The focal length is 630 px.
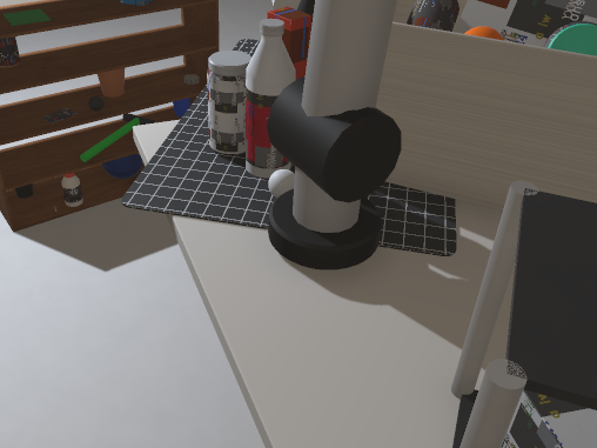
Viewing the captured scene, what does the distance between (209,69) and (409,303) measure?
16.65 inches

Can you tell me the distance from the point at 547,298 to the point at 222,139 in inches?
24.04

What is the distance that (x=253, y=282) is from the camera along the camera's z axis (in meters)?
0.706

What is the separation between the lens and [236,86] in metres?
0.854

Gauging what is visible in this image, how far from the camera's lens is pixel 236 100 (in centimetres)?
86.7

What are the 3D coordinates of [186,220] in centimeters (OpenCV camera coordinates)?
(-14.2, -0.5, 79.3)

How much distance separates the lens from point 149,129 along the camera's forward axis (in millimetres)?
979

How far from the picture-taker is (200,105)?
3.450 feet

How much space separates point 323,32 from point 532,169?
0.350 m

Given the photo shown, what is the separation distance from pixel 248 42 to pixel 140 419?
2.676 feet

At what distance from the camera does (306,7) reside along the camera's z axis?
0.976 m

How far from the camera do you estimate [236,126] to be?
890 mm

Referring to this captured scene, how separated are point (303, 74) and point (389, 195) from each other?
0.208 m

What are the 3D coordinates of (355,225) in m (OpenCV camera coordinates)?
(0.066, 0.001, 0.740)

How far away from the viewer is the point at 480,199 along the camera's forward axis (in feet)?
2.780

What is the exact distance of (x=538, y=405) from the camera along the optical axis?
48.5cm

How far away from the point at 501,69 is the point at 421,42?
0.099 m

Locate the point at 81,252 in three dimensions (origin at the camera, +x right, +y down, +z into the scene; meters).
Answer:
(-0.606, 0.079, 1.753)
